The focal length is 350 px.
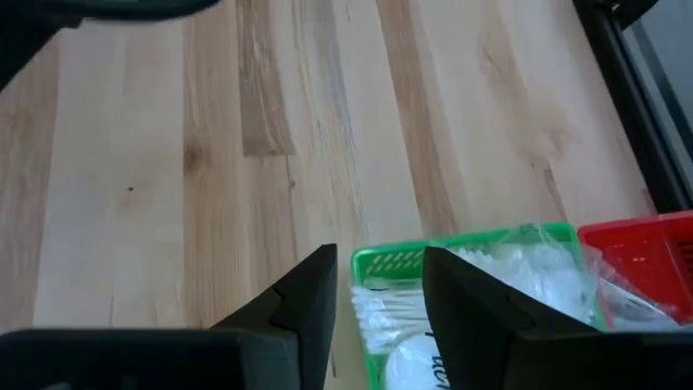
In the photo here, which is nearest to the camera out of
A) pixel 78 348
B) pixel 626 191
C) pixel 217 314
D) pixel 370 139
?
pixel 78 348

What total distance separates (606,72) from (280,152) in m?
0.340

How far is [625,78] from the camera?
1.127ft

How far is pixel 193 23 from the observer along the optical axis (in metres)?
0.301

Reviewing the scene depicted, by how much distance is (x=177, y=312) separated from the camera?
0.231 meters

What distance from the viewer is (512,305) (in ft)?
0.220

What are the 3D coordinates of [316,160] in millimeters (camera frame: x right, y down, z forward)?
(-24, -27, 281)

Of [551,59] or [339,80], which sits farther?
[551,59]

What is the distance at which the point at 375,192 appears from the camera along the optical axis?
28.0cm

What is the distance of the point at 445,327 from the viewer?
0.086 meters

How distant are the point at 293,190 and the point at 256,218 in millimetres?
35

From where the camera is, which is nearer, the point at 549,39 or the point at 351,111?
the point at 351,111

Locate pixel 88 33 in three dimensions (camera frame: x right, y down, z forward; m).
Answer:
(-0.206, -0.130, 0.282)

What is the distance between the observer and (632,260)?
0.294 metres

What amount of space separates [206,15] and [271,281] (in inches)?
9.20

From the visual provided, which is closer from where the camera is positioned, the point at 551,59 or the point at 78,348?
the point at 78,348

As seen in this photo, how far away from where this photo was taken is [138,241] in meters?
0.241

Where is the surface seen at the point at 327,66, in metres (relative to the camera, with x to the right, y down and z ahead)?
(-0.017, -0.112, 0.309)

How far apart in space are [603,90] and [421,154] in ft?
0.713

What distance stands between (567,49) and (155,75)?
39.4 centimetres

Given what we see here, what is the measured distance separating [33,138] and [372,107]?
0.829 ft

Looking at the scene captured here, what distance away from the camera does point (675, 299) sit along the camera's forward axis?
0.289m

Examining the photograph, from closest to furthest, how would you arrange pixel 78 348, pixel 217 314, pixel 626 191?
pixel 78 348, pixel 217 314, pixel 626 191
